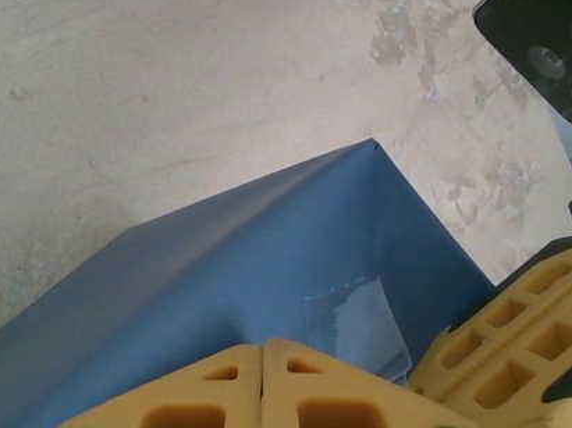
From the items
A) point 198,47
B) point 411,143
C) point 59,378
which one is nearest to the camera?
point 59,378

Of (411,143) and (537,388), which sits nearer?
(537,388)

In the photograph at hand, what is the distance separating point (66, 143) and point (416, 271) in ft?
0.536

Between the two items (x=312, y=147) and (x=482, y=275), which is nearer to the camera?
(x=482, y=275)

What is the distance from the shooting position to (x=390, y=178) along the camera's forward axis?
0.434 feet

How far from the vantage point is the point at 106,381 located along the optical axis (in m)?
0.085

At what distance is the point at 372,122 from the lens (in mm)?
361

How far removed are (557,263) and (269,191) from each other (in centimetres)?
6.6

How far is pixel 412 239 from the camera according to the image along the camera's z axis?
13.6 cm

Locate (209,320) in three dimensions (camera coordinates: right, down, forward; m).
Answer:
(-0.013, 0.019, 0.096)

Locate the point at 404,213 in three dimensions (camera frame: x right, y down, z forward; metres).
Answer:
(0.029, 0.000, 0.135)

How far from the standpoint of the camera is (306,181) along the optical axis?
0.122 m

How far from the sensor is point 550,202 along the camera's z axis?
51.0cm

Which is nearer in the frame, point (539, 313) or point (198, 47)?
point (539, 313)

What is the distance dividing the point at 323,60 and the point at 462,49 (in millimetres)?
170

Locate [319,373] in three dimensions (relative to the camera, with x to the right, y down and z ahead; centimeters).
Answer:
(0.5, 2.3, 8.2)

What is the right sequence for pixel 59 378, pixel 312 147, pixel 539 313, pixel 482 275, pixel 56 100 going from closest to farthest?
pixel 59 378
pixel 539 313
pixel 482 275
pixel 56 100
pixel 312 147

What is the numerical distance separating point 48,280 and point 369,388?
0.583 ft

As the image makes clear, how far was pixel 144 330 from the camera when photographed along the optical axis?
92mm

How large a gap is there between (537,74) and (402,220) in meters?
0.048

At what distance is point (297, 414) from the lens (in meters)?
0.071

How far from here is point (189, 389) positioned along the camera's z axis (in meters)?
0.076

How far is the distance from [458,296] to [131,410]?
0.091 metres
